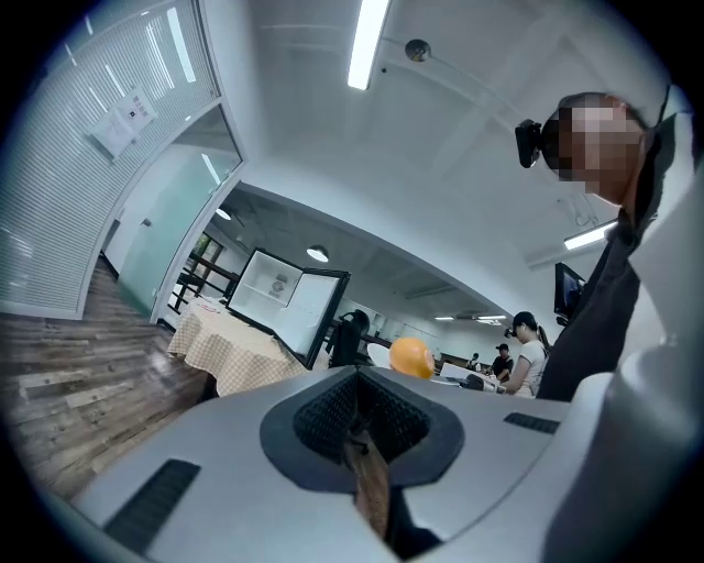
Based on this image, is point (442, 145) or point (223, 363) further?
point (442, 145)

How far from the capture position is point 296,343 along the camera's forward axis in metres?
0.691

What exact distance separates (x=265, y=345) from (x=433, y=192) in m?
3.030

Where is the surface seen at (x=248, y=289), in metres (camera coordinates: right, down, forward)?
(-0.787, 0.050, 1.117)

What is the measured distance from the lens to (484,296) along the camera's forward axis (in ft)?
7.256

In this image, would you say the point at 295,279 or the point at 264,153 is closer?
the point at 295,279

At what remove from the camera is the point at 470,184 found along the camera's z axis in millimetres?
2175

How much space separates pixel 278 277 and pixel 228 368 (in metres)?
0.805

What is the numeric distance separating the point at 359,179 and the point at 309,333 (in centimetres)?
236.5

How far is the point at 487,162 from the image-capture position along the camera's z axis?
5.581 feet

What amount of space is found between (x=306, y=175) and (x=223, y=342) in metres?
2.391

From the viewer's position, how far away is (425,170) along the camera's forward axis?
90.78 inches

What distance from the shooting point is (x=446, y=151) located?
1.874 m

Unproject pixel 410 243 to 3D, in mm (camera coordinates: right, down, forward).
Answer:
(777, -538, 2152)

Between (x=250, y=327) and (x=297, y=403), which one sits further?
(x=250, y=327)

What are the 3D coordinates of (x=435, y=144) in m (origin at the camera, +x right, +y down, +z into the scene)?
(1.188, -2.026, 1.859)

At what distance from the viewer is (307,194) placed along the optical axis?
2.048 meters

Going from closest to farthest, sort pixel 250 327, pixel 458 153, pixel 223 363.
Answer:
pixel 223 363
pixel 250 327
pixel 458 153

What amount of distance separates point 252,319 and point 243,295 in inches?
9.37

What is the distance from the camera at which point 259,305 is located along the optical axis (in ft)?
3.890

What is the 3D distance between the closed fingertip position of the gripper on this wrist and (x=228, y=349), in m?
0.763

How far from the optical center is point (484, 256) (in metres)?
2.369

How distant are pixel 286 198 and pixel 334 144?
52.15 inches

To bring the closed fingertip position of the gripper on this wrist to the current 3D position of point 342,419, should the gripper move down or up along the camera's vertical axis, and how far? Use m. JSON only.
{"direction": "down", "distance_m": 0.029}

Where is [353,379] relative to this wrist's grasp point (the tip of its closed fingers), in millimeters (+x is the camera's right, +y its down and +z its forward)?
(-8, 7, -15)

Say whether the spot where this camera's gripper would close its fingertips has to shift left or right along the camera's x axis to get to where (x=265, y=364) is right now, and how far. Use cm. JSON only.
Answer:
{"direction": "left", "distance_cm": 40.0}

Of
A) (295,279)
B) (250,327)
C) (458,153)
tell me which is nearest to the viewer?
(250,327)
